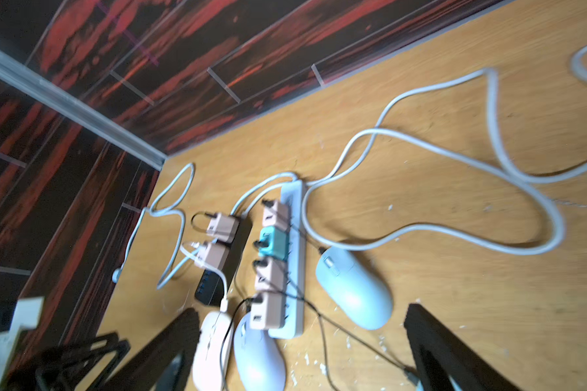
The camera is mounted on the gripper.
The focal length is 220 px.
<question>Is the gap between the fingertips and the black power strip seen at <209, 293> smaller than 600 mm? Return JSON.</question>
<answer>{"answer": true}</answer>
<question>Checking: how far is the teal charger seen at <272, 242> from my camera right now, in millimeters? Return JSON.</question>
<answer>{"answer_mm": 319}</answer>
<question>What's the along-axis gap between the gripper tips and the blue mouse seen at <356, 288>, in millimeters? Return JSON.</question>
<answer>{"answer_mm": 131}</answer>
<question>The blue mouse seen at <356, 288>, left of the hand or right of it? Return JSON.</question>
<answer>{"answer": "right"}</answer>
